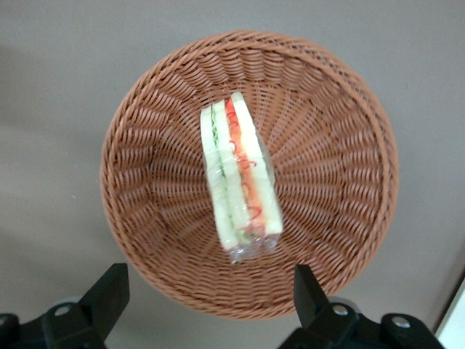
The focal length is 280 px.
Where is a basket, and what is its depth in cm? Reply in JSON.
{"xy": [327, 145], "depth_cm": 30.5}
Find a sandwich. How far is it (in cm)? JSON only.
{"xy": [240, 182], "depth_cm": 22.3}
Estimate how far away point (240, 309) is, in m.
0.309
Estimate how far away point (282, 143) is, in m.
0.301
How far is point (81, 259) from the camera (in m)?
0.359
